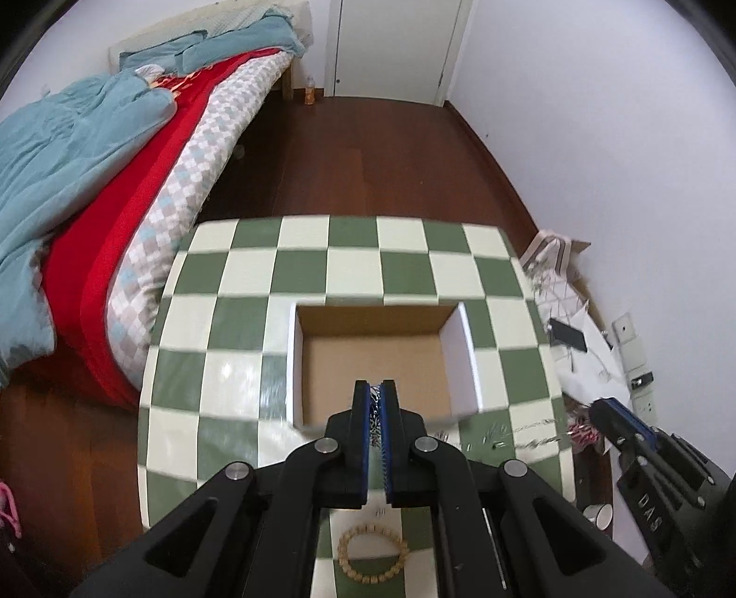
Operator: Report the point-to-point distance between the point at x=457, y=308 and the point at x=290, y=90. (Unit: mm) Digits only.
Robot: 2108
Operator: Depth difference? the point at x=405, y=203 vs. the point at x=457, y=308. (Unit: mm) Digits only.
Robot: 831
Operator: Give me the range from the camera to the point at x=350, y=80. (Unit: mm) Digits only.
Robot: 1643
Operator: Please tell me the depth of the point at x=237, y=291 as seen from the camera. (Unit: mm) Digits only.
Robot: 352
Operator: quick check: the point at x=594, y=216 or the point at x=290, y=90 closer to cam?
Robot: point at x=594, y=216
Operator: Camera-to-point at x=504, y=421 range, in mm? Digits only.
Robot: 297
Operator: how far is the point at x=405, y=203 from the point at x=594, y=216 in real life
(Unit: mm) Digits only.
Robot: 742
